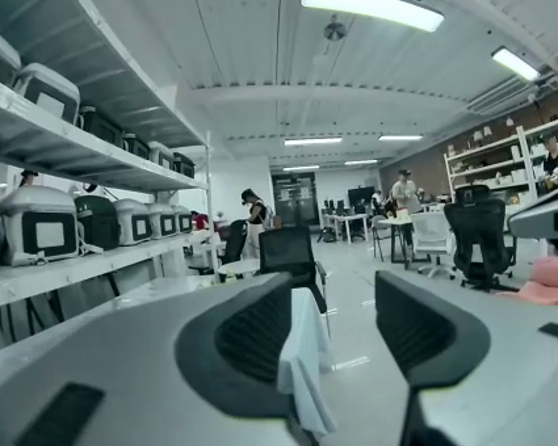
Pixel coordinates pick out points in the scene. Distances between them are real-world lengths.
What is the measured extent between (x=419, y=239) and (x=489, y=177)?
3.01 meters

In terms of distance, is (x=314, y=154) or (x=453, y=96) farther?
(x=314, y=154)

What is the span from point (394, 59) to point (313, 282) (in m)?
2.77

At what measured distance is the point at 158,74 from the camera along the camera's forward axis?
165.2 cm

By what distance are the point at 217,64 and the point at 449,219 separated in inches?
117.47

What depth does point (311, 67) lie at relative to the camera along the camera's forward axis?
1.96 m

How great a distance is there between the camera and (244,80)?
226.4 cm

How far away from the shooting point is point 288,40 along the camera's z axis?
1514mm

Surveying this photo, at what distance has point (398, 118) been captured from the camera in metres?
3.36

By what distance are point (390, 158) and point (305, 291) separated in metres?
4.90

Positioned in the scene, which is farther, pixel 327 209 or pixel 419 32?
pixel 327 209

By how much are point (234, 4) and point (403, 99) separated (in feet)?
9.22

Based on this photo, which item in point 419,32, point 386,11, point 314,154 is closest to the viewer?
point 386,11

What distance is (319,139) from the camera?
3.62 meters

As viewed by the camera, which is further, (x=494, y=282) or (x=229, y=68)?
(x=229, y=68)

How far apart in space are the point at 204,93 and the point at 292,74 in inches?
49.20

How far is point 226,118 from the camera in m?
3.36

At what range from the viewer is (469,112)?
92.06 inches

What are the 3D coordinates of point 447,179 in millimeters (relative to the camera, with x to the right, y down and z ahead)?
(4077, -918, 3642)

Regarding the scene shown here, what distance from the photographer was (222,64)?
6.288ft

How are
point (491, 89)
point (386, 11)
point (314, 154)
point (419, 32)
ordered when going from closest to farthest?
1. point (386, 11)
2. point (419, 32)
3. point (491, 89)
4. point (314, 154)

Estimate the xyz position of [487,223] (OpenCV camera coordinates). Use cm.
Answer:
(153.0, 10.1, 98.7)

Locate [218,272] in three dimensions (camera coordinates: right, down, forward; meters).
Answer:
(-0.549, 0.450, 1.862)
